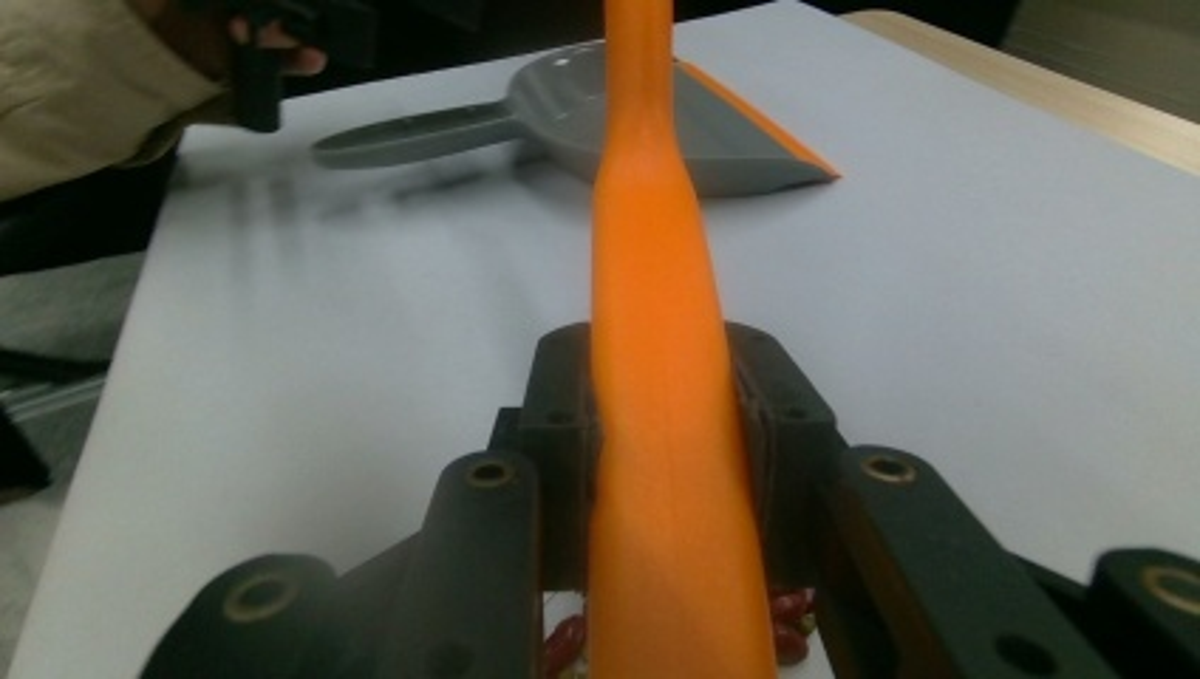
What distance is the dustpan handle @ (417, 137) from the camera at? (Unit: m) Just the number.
0.307
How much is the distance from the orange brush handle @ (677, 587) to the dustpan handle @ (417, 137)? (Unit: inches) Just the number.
11.3
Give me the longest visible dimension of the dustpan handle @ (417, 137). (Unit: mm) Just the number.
100
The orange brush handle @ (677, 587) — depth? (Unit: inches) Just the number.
2.8
